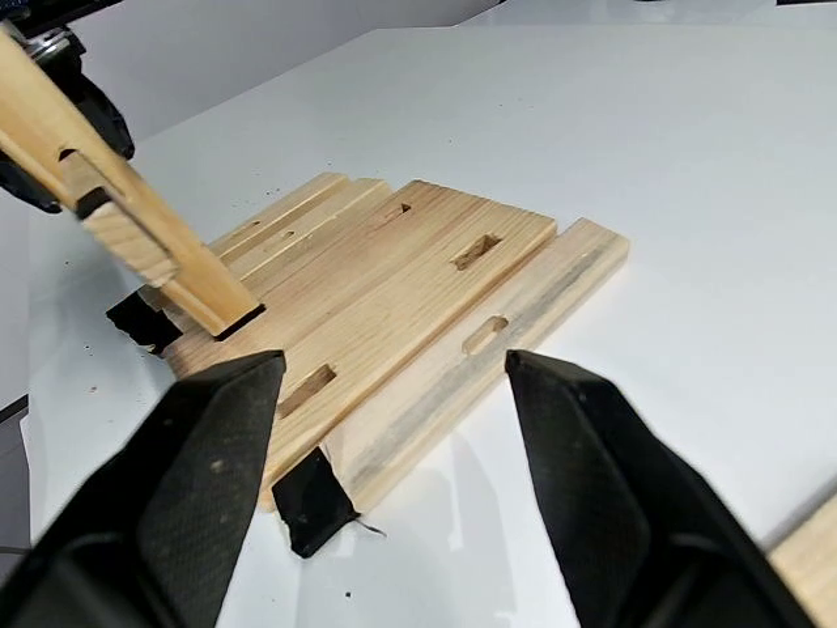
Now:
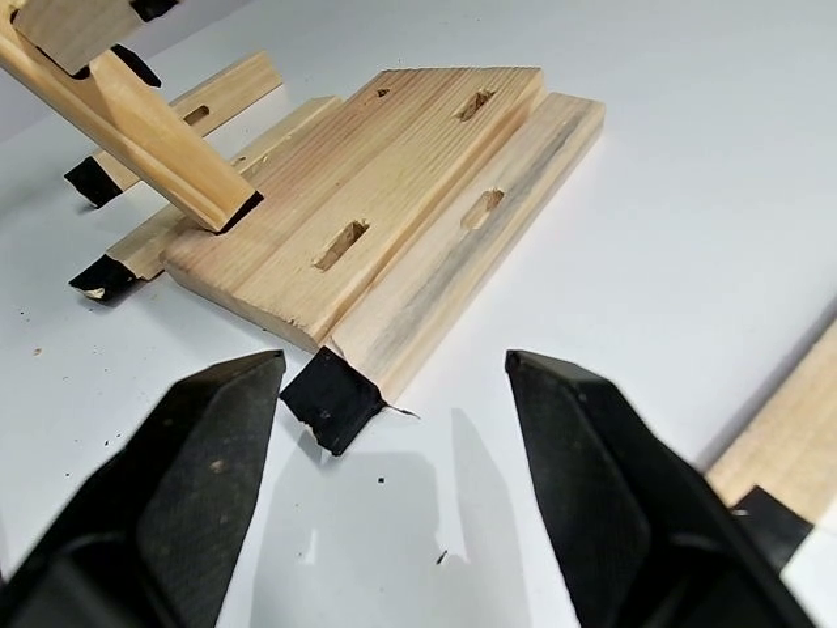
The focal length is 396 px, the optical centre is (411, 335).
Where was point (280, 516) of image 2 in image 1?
[249, 604]
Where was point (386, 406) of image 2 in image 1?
[357, 519]
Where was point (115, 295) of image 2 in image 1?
[166, 346]
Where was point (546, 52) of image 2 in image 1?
[588, 164]
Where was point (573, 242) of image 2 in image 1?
hidden
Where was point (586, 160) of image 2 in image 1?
[599, 290]
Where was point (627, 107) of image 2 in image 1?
[651, 240]
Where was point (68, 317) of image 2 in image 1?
[122, 361]
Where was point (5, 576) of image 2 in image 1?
hidden
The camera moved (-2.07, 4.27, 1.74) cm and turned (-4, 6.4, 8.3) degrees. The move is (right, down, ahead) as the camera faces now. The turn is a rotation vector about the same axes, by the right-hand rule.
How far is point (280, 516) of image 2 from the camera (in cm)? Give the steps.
Match in image 1: (249, 604)
Lens distortion: small
With the camera's turn undone = (249, 604) rotated by (4, -6.4, -8.3) degrees = (244, 600)
Parallax in y = 600 - 516 = 84 px
Pixels from centre = 600 - 335 = 265 px
Depth = (focal length * move down - pixels from centre * move ahead) / parallax = (396 * 4.27 - 265 * 1.74) / 84 = (1690.92 - 461.1) / 84 = 1229.82 / 84 = 14.6 cm
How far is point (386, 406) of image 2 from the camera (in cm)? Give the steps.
Match in image 1: (357, 519)
Lens distortion: small
With the camera's turn undone = (357, 519) rotated by (4, -6.4, -8.3) degrees = (339, 498)
Parallax in y = 498 - 406 = 92 px
Pixels from centre = 498 - 335 = 163 px
Depth = (focal length * move down - pixels from centre * move ahead) / parallax = (396 * 4.27 - 163 * 1.74) / 92 = (1690.92 - 283.62) / 92 = 1407.3 / 92 = 15.3 cm
